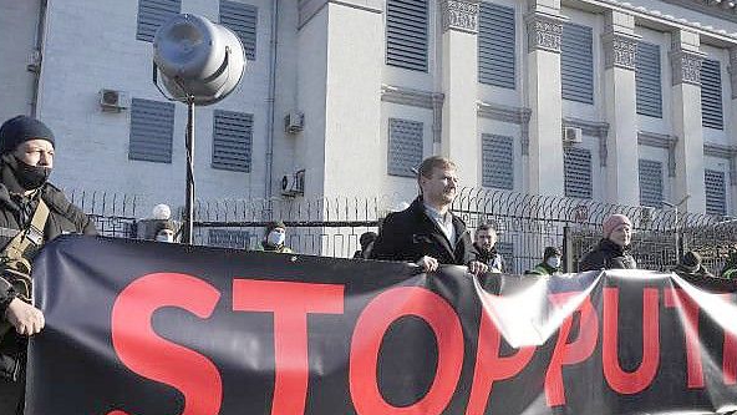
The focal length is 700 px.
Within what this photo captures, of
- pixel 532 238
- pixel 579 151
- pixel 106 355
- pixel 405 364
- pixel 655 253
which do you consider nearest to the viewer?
pixel 106 355

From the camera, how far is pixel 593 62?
25.9m

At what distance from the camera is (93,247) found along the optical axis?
10.3 feet

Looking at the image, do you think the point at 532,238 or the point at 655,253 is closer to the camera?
the point at 655,253

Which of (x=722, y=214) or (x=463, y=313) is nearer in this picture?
(x=463, y=313)

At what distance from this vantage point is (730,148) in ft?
94.5

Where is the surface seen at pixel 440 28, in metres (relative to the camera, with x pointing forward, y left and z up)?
(22.93, -2.31, 5.80)

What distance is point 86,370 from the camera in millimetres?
2956

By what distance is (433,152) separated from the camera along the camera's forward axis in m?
22.8

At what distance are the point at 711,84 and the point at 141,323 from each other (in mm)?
30156

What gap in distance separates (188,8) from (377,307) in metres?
19.0

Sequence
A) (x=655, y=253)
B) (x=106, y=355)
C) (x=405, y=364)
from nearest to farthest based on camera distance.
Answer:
(x=106, y=355) → (x=405, y=364) → (x=655, y=253)

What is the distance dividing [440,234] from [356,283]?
0.79 m

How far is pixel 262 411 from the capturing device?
3.39 metres

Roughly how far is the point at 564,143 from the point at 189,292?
22800mm

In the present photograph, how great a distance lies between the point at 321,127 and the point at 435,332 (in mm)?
16672

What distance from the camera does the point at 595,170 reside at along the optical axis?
83.4 ft

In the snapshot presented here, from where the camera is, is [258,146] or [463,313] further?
[258,146]

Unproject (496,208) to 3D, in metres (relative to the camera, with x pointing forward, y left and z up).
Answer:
(23.30, -4.21, -0.04)

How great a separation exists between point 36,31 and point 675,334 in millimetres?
22183

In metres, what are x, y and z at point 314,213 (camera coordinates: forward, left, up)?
(20.32, 1.57, -0.18)

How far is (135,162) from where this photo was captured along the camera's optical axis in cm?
1984

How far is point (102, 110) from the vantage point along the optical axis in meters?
19.5
